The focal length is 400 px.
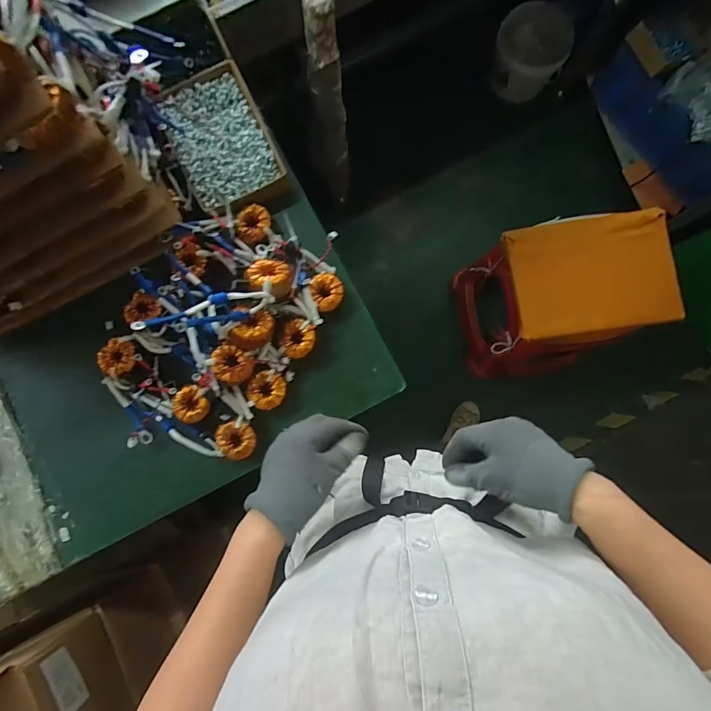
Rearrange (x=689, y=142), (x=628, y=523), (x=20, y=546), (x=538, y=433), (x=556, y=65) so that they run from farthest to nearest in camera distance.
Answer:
1. (x=556, y=65)
2. (x=689, y=142)
3. (x=20, y=546)
4. (x=538, y=433)
5. (x=628, y=523)

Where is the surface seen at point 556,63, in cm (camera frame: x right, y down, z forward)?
(62.5, -90.7, 125.2)

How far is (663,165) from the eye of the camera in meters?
1.181

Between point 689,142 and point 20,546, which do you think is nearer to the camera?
point 20,546

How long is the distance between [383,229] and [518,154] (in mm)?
537

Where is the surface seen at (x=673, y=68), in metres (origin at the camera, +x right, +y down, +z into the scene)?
(0.844, -0.762, 1.069)

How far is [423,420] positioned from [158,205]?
41.77 inches

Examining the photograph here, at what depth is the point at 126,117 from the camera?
0.507 m

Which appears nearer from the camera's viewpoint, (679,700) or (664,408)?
(679,700)

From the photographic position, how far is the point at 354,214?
140.5 centimetres

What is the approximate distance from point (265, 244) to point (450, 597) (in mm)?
527

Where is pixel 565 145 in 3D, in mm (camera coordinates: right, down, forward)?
(700, -700, 1341)

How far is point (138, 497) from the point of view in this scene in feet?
1.992

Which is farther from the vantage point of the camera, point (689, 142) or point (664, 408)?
point (664, 408)

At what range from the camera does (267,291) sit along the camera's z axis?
53.7 cm

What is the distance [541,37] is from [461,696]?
1.618 meters

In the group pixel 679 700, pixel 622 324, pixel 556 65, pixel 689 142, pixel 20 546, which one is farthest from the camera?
pixel 556 65

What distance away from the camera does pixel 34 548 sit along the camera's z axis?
611 mm

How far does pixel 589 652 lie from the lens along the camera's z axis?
0.197 meters

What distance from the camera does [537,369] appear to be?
1143 mm

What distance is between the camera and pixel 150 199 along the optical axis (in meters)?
0.552

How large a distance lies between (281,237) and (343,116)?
0.523 m

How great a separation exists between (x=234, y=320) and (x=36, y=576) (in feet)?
1.640
